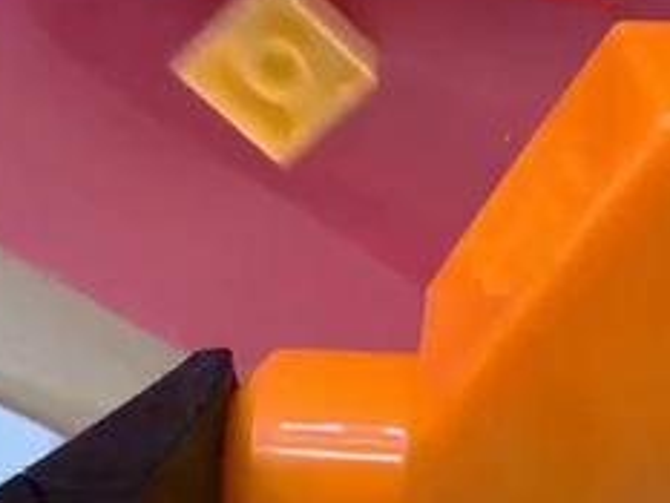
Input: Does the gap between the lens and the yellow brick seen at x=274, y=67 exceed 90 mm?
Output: Yes.
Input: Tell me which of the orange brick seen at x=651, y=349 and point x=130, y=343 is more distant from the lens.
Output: Point x=130, y=343, it's more distant.
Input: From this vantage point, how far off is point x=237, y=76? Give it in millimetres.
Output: Roughly 212 mm.
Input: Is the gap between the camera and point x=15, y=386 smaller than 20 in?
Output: Yes.
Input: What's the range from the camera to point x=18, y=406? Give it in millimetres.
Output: The camera is 293 mm from point x=18, y=406.
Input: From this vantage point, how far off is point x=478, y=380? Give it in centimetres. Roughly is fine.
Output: 8 cm.
